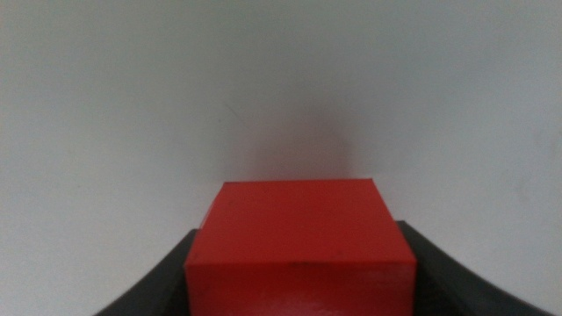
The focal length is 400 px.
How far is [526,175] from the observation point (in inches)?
5.41

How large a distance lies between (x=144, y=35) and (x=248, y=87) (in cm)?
3.6

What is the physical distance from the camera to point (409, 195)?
0.140 m

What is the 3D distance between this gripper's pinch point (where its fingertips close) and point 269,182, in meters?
0.030

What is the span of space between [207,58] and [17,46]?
0.198 feet

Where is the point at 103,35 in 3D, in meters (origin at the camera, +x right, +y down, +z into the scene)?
(-0.057, -0.039, 0.125)

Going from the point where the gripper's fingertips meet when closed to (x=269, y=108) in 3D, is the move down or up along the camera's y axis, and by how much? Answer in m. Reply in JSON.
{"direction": "up", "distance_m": 0.046}

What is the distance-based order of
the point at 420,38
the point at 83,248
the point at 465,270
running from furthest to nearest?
the point at 83,248
the point at 420,38
the point at 465,270

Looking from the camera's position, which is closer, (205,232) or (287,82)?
(205,232)

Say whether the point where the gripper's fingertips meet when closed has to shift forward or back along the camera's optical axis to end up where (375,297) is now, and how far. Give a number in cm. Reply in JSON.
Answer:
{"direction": "back", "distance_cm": 2.6}

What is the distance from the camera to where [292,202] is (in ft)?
0.397

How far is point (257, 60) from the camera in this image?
0.415 ft

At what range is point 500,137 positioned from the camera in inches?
5.25

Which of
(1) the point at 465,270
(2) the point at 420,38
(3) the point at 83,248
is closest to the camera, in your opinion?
(1) the point at 465,270

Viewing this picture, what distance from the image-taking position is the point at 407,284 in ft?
0.305

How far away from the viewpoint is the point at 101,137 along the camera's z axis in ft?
0.439

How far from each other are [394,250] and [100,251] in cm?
10.8

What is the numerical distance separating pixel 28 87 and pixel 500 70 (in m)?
0.152

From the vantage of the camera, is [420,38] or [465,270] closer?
[465,270]

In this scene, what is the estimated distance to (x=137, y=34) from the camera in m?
0.125

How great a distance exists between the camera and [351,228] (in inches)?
4.15

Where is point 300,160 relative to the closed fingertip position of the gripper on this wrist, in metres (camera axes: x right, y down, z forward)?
(0.002, -0.029, 0.017)

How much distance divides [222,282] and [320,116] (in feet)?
0.211

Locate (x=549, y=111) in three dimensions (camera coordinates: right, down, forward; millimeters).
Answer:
(86, -16, 131)

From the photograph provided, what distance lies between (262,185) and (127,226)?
0.052 metres

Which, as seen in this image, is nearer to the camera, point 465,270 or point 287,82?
point 465,270

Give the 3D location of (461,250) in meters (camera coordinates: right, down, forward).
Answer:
(0.064, 0.033, 0.146)
